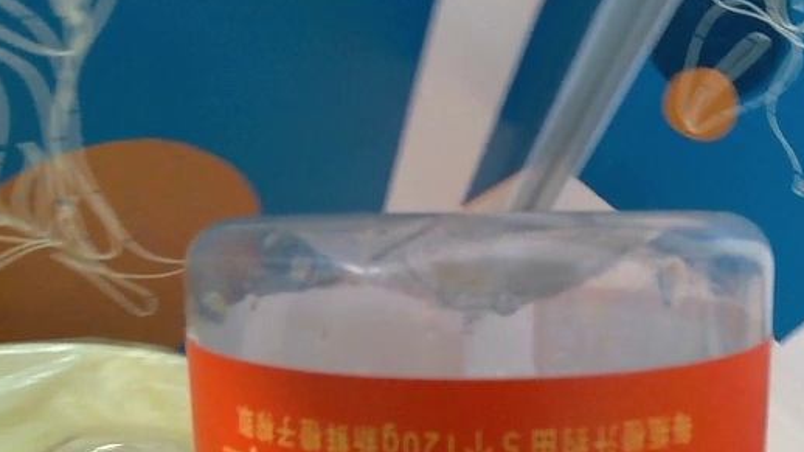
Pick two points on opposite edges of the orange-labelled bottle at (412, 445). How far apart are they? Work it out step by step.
Actual size: about 5.7 cm
Endpoints: (196, 445), (764, 445)
Size in the image = 764 - 196 = 568 px
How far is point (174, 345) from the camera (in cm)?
33.6
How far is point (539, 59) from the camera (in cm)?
44.5
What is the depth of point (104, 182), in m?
0.226
